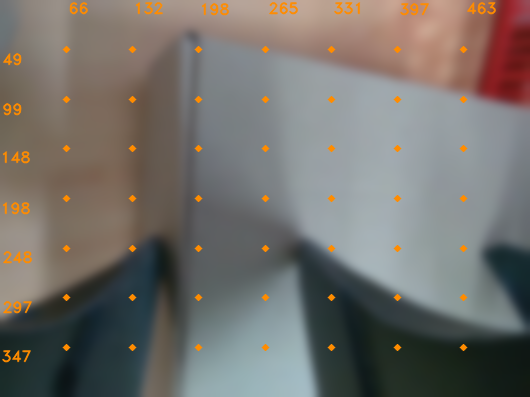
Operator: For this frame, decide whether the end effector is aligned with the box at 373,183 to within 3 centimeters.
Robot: No.
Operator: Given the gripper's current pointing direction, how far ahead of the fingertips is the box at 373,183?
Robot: Roughly 3.2 centimeters.
